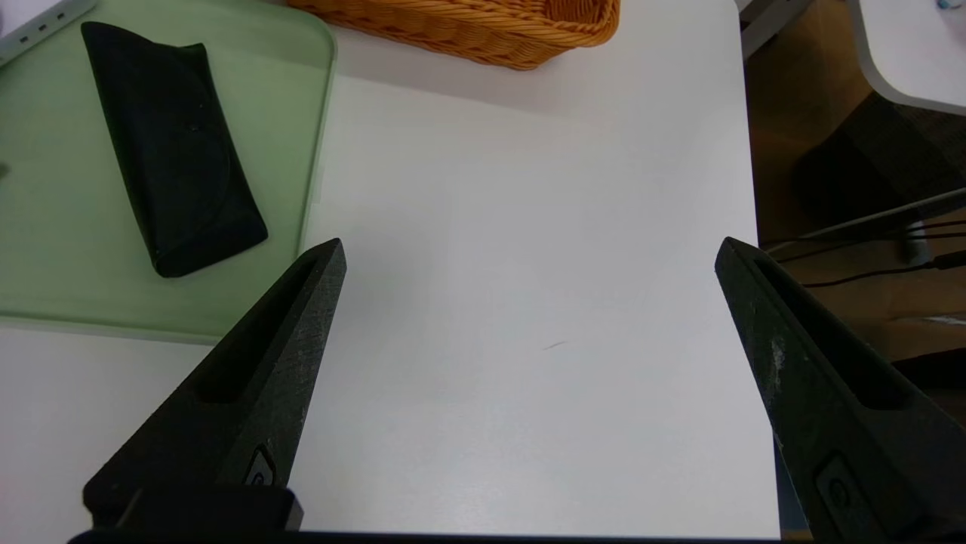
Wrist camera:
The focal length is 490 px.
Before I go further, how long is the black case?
6.6 inches.
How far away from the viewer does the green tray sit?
12.7 inches.
